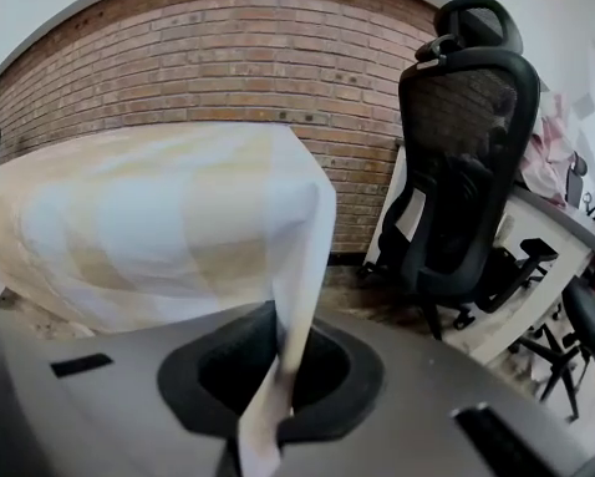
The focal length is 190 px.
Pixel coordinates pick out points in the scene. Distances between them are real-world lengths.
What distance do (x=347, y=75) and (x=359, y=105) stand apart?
135 millimetres

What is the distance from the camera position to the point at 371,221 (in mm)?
1021

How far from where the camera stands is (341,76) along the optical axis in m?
0.59

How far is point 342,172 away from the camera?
2.767 ft

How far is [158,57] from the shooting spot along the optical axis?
44.5cm

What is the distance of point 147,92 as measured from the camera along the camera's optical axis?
52.3 cm

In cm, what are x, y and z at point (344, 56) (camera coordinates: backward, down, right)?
(-54.6, -71.5, 20.8)

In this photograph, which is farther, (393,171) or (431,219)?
(393,171)

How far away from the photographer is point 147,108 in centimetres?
56.5

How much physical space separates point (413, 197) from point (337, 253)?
0.64 m

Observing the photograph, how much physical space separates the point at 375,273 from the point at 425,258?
58.2 cm

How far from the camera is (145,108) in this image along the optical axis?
56.3cm

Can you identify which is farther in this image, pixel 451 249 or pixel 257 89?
pixel 257 89

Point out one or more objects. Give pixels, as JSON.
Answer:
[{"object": "tablecloth", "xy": [286, 371]}]

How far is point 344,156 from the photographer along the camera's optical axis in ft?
2.62

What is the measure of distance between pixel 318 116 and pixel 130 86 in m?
0.88

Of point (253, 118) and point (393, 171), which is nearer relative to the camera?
point (253, 118)

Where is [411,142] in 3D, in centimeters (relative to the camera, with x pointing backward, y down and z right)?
(-57.0, -32.5, 41.4)
